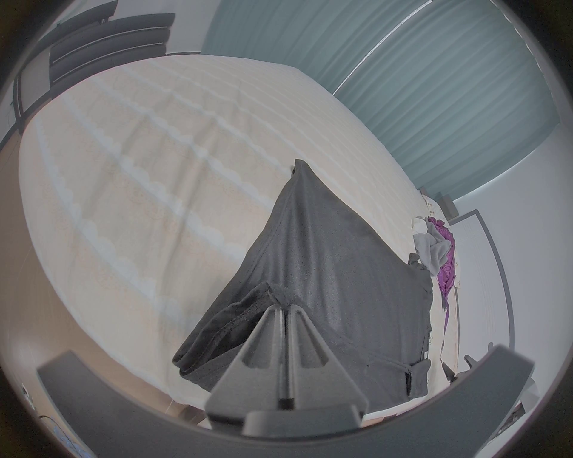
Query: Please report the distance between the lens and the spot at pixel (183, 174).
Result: 0.151 m
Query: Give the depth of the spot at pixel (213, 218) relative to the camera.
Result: 0.154 m
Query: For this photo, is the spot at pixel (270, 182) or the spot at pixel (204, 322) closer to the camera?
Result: The spot at pixel (204, 322)
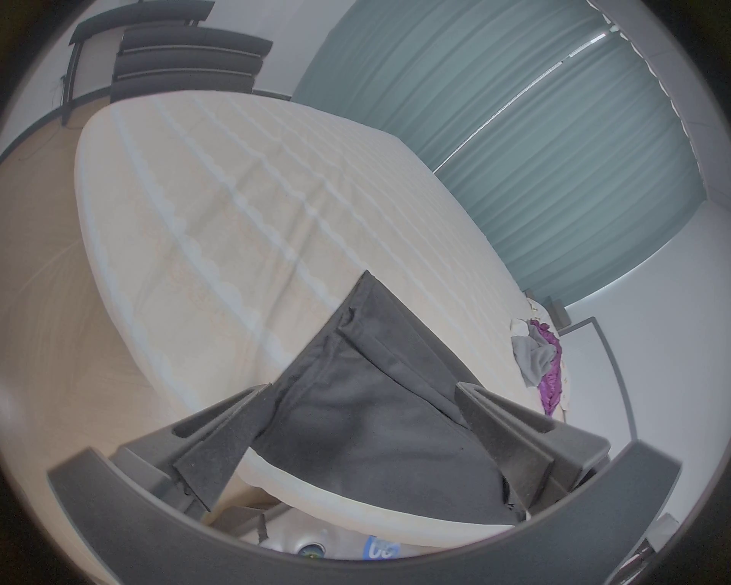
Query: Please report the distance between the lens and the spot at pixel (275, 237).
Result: 0.197 m
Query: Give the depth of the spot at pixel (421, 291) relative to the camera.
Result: 0.325 m
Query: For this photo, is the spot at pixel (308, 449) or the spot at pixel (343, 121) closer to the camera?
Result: The spot at pixel (308, 449)
